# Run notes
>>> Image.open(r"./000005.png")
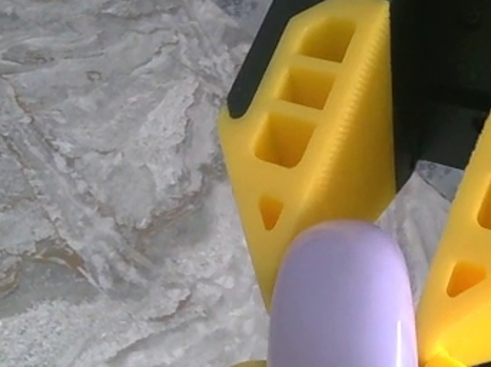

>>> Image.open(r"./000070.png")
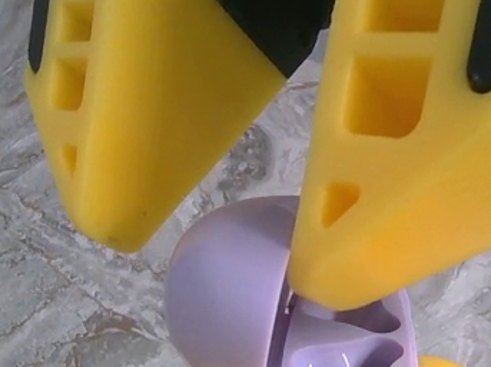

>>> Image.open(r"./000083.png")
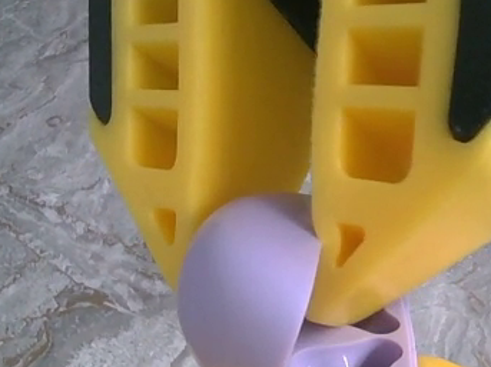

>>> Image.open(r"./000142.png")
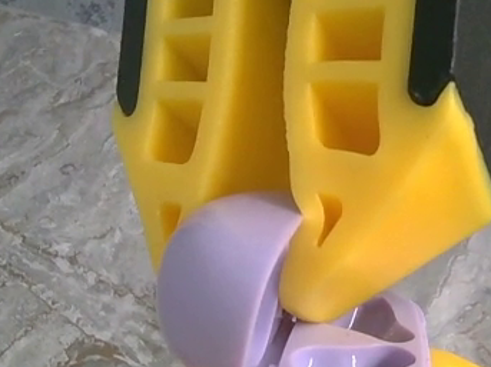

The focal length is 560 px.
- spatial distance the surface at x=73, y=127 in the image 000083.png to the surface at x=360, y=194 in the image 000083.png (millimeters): 449
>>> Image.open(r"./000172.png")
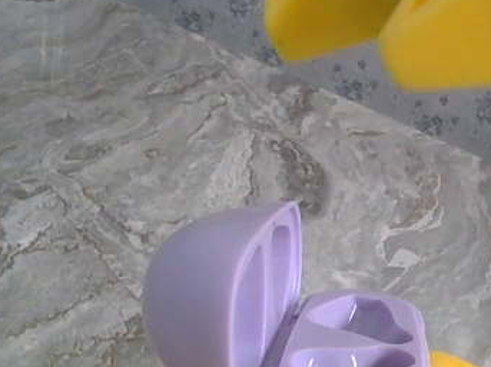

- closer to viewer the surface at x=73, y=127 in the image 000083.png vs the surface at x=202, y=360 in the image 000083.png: surface at x=202, y=360 in the image 000083.png
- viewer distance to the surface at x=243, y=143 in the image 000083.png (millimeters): 102
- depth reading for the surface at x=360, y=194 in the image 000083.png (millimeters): 73
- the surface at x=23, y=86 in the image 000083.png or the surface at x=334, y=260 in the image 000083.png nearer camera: surface at x=334, y=260 in the image 000083.png
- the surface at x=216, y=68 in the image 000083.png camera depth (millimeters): 94
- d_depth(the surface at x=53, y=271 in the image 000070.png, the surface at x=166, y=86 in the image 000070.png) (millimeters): 290
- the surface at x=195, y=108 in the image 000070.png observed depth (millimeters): 122
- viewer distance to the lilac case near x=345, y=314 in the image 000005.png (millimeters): 68
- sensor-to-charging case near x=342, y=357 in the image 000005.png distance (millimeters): 66
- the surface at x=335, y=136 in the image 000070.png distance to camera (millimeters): 70
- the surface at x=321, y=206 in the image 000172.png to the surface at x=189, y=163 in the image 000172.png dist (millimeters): 121
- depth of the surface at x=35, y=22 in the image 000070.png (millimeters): 120
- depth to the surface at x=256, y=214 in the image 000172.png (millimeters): 79
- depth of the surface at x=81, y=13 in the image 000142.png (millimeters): 759
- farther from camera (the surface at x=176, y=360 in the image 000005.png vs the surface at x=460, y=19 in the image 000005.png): surface at x=176, y=360 in the image 000005.png
